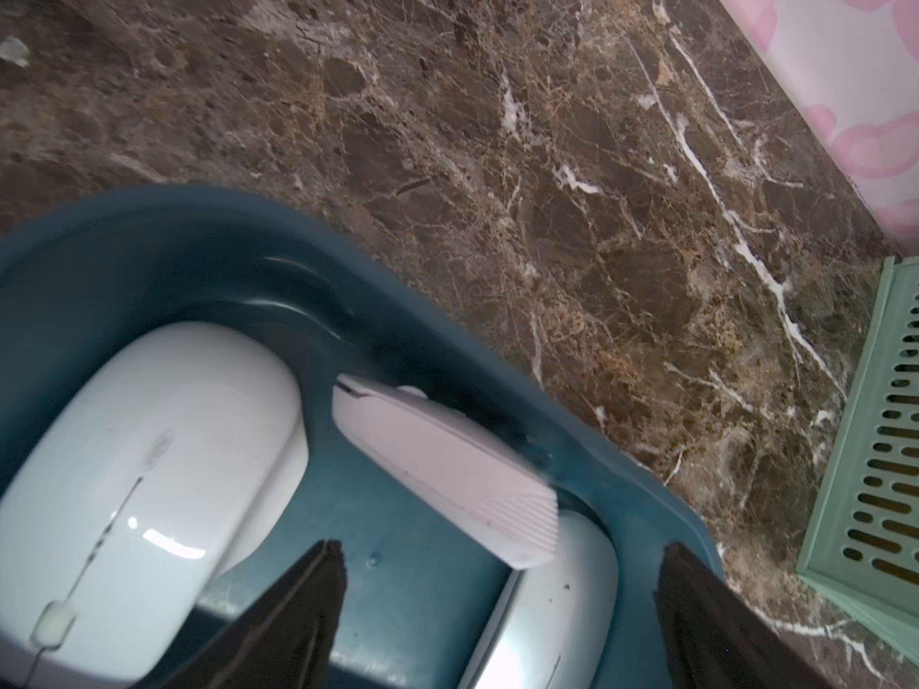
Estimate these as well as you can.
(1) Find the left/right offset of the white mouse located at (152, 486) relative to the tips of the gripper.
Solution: Left: 9.7 centimetres
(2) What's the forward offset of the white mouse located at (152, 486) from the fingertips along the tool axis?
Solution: 1.8 centimetres
